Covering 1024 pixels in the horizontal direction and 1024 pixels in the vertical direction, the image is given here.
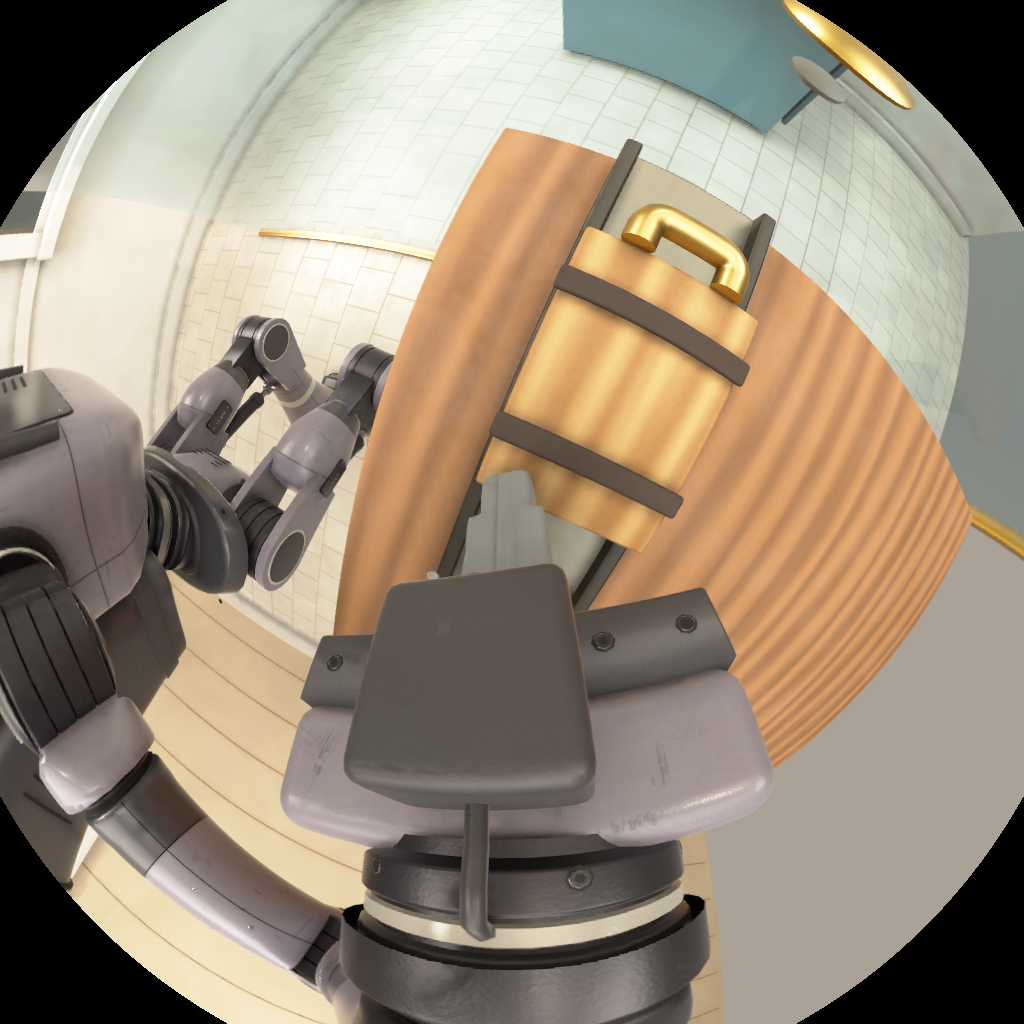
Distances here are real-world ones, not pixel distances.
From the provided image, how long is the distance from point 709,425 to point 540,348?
0.083 m

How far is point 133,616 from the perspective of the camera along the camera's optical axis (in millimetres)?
214

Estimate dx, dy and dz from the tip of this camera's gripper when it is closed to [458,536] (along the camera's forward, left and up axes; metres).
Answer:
(0.052, 0.032, -0.021)

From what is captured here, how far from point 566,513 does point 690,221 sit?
146mm

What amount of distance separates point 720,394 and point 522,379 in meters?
0.090

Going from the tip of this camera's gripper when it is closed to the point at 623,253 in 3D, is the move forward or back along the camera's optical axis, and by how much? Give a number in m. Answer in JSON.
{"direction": "back", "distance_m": 0.041}

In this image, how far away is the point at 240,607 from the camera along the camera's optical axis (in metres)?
1.357

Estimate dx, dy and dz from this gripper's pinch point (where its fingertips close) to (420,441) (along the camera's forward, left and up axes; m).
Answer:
(0.062, 0.059, 0.040)

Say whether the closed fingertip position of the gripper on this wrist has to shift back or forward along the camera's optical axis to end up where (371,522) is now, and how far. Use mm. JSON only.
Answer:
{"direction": "forward", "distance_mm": 88}

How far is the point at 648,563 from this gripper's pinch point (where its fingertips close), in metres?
0.129

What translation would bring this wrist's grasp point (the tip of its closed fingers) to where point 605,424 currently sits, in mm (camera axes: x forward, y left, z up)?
(-12, -41, 32)

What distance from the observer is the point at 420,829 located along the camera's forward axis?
0.129ft

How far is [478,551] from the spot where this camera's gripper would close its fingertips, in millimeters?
52

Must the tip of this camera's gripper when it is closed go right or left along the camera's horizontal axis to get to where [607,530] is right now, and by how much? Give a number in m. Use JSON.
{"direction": "right", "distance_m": 0.046}

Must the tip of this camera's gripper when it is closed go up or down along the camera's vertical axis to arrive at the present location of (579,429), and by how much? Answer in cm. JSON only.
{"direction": "up", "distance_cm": 3.0}

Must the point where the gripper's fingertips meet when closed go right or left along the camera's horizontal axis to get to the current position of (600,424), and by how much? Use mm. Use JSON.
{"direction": "right", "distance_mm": 39}

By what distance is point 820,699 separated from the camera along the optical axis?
0.907 feet

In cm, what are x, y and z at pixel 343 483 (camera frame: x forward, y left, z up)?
(109.9, 57.0, 9.6)

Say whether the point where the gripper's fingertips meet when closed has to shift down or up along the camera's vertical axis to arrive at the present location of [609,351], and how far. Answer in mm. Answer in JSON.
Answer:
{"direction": "up", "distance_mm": 62}

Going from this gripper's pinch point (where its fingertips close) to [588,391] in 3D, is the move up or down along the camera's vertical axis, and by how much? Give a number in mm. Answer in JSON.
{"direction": "up", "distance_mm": 45}
